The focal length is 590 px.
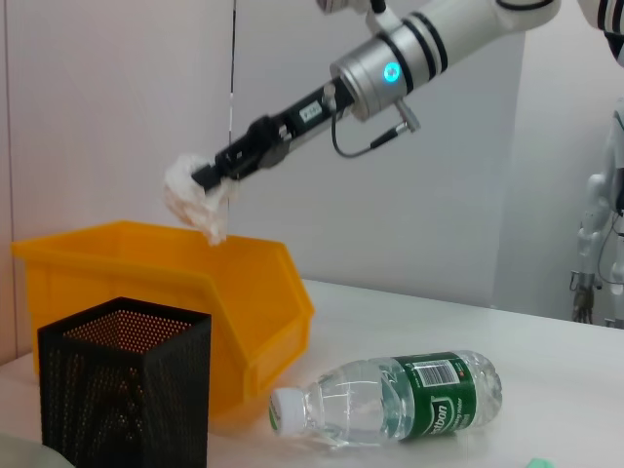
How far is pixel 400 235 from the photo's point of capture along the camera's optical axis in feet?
2.783

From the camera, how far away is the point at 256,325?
0.554 metres

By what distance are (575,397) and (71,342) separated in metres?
0.445

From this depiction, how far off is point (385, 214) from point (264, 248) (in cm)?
34.2

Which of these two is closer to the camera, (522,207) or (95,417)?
(95,417)

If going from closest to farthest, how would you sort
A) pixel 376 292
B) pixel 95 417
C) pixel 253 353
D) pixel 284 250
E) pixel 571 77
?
1. pixel 95 417
2. pixel 253 353
3. pixel 284 250
4. pixel 376 292
5. pixel 571 77

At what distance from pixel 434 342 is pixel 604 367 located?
174 mm

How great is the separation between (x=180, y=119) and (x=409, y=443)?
0.504m

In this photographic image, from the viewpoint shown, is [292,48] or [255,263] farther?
[292,48]

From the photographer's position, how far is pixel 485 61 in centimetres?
77.5

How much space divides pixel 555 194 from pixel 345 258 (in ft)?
5.915

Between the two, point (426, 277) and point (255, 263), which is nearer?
point (255, 263)

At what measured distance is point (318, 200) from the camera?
875mm

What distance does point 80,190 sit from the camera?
2.009 feet

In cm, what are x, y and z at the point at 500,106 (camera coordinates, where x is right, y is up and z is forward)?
(25.4, 16.9, 78.0)

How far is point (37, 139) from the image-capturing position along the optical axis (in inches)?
21.61

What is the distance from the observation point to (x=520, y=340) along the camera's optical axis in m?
0.687

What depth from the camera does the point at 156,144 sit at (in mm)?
726

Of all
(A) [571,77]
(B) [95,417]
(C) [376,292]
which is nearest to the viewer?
(B) [95,417]

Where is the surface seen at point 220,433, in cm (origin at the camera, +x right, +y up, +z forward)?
(-6.4, -14.8, 44.9)

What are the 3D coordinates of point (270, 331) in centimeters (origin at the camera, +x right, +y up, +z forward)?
(-3.2, -8.8, 55.0)

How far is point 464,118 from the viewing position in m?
0.795

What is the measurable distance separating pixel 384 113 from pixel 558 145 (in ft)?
5.873
